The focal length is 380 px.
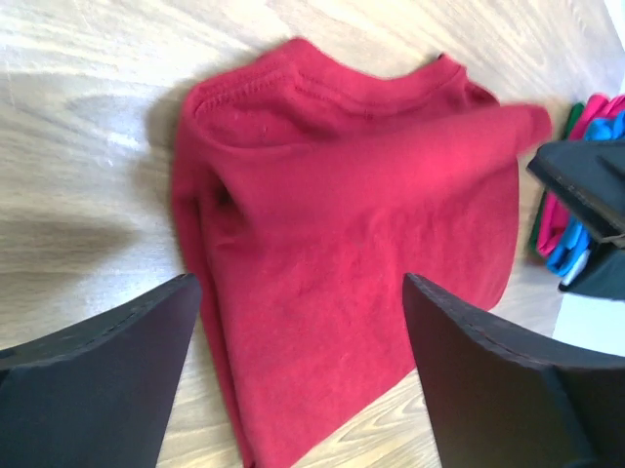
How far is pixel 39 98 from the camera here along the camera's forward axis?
0.134 meters

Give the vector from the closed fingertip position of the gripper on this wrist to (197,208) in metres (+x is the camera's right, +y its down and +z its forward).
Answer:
(-0.048, -0.031, 0.026)

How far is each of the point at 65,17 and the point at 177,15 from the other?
0.137 feet

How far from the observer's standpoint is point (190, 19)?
16.3 centimetres

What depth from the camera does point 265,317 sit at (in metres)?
0.191

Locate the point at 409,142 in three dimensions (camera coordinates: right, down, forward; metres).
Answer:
(0.053, -0.054, 0.214)

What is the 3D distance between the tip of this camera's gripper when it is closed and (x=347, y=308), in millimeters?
81

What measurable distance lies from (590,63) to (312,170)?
1.809 ft

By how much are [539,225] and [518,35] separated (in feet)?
0.810

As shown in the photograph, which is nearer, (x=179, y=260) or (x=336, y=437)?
(x=179, y=260)

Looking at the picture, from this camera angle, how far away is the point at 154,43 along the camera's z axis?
15.5cm

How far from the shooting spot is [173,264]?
18.1 centimetres

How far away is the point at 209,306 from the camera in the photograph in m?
0.191

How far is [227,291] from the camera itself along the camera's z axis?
0.181 metres

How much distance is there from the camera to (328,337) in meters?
0.219

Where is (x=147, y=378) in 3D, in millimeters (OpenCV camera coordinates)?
(-46, 39, 105)

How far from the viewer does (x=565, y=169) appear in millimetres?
250

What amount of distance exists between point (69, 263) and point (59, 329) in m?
0.028

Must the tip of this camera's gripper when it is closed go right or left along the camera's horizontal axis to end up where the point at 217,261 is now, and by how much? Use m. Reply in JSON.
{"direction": "left", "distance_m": 0.039}

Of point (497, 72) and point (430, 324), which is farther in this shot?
point (497, 72)

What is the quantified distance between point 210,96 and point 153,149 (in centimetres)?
3.4

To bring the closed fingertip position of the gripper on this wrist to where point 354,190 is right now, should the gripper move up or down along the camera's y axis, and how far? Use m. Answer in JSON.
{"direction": "up", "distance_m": 0.041}

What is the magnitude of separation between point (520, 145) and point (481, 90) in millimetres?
62

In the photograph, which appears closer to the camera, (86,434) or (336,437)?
(86,434)

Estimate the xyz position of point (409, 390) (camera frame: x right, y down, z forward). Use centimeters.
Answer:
(9.2, 14.7, 36.9)

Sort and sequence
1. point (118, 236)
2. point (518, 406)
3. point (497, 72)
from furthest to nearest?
point (497, 72) > point (118, 236) > point (518, 406)

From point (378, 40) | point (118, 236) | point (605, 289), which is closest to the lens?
point (118, 236)
